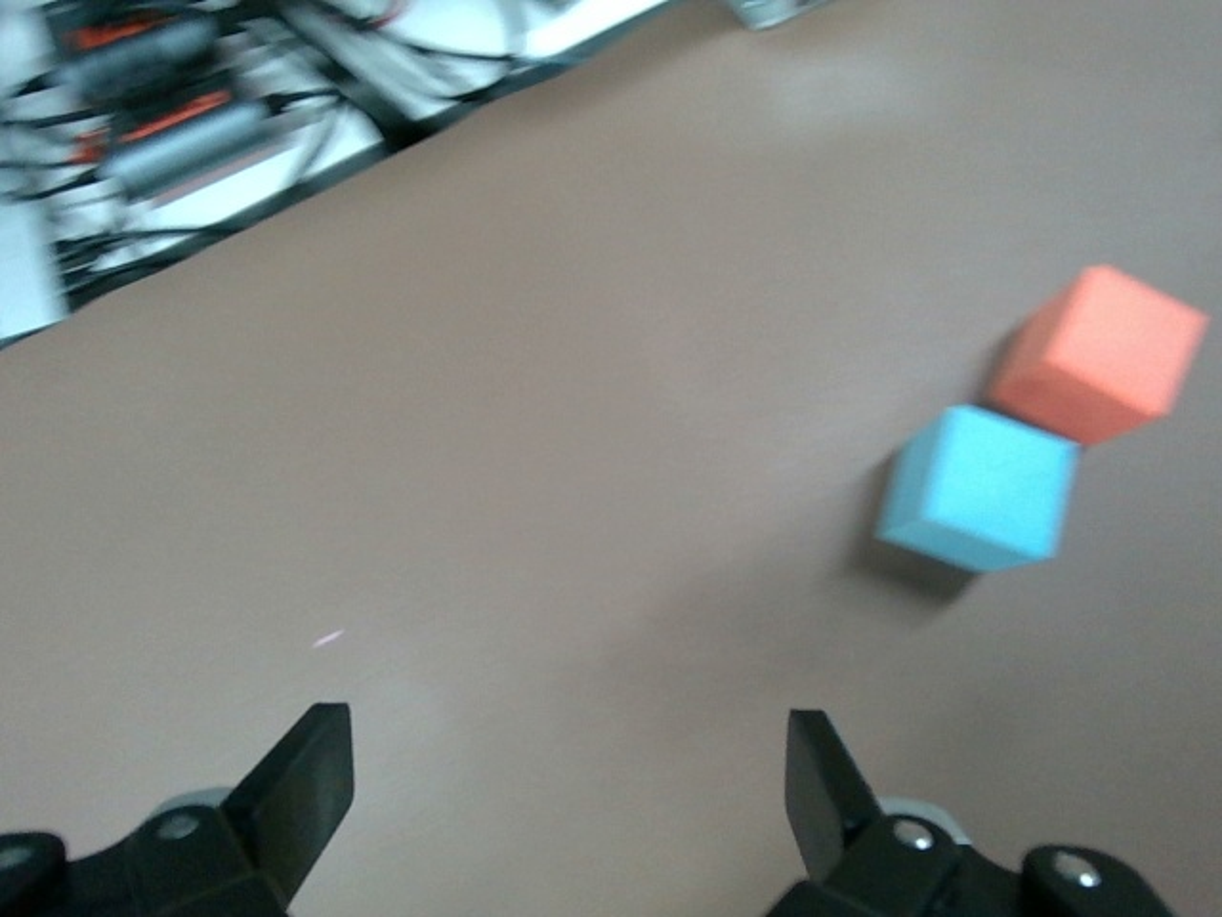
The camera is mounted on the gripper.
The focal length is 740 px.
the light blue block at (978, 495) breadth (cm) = 8.1
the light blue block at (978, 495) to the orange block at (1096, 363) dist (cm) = 9.7
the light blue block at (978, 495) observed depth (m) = 0.347
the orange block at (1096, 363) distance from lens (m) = 0.366
